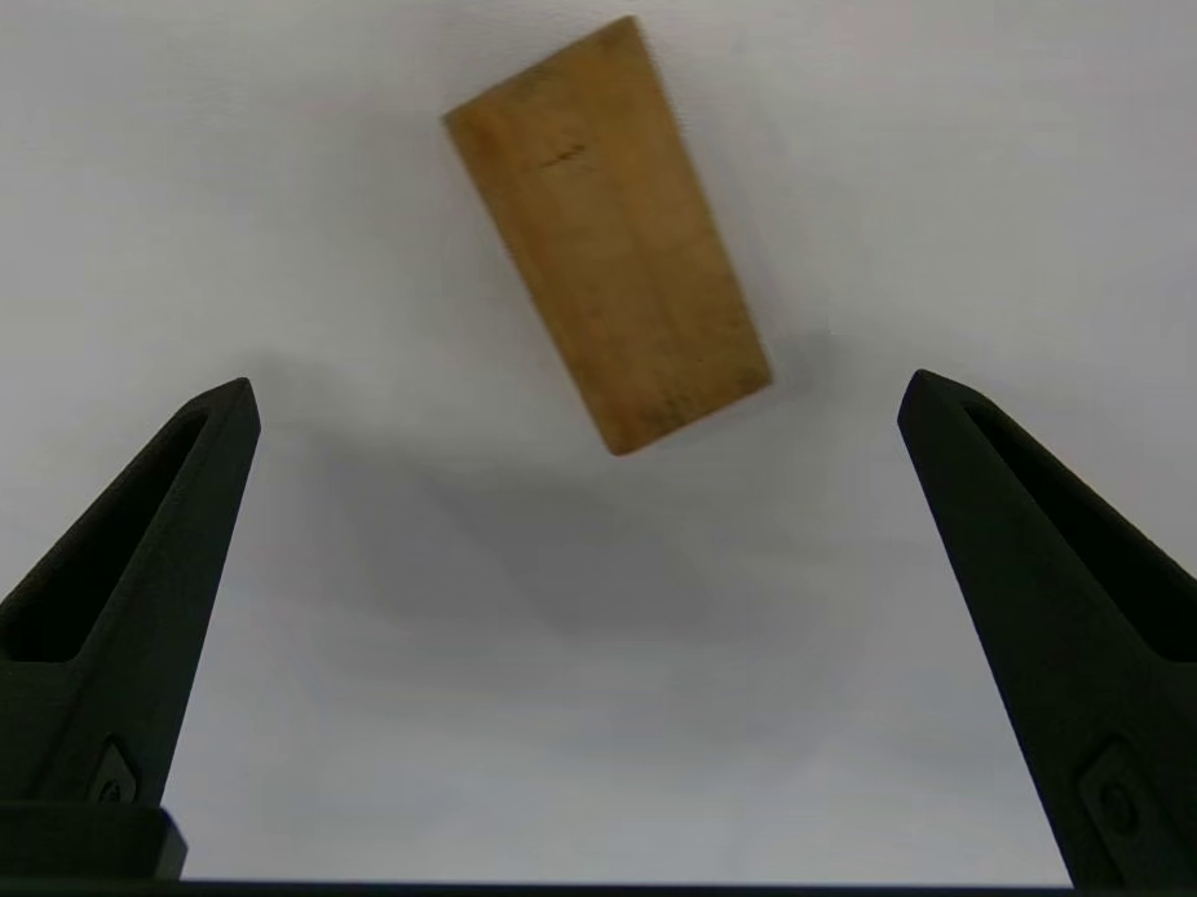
the rectangular block real width (mm) ... 32
length of the rectangular block (mm) ... 66
the rectangular block observed depth (mm) ... 131
